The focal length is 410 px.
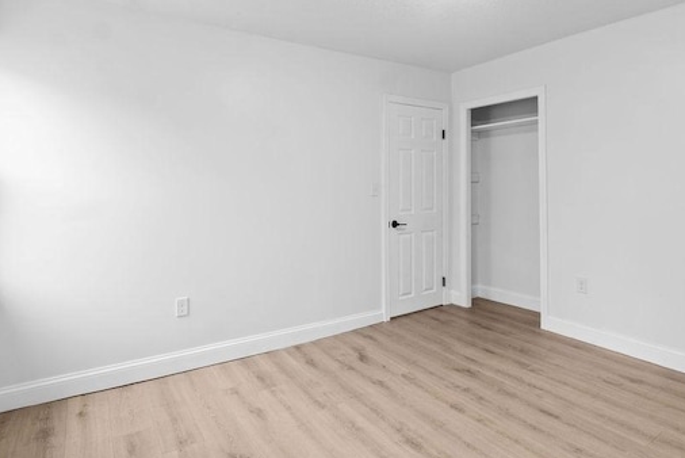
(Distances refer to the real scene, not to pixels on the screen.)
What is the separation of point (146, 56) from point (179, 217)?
1.11 m

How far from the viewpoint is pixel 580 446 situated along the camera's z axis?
2080 mm

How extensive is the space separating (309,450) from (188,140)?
2.15m

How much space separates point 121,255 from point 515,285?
3.87m

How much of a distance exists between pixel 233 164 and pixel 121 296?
121cm

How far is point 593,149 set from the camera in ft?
11.0

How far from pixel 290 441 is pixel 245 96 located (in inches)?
94.2

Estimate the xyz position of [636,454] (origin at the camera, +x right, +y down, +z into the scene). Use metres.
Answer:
(1.41, 1.08, 2.02)

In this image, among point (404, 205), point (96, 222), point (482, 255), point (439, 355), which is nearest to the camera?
point (96, 222)

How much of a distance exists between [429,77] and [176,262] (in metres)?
3.07

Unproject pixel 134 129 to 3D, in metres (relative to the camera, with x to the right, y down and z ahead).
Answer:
(-1.39, -0.67, 2.71)

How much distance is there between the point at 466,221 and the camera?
14.4 ft

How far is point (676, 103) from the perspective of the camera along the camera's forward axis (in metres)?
2.89

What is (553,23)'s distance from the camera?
3144mm

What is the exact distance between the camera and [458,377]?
2.84 metres

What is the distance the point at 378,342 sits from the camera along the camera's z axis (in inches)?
138

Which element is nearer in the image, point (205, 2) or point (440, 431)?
point (440, 431)

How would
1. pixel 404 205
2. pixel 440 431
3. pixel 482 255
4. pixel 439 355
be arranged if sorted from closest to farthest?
pixel 440 431
pixel 439 355
pixel 404 205
pixel 482 255

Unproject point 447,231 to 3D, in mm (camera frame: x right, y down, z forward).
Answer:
(1135, 21, 4482)

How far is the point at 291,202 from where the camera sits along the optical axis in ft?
11.2

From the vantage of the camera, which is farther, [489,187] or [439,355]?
[489,187]

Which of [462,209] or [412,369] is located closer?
[412,369]

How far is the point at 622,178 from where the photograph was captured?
10.5 feet
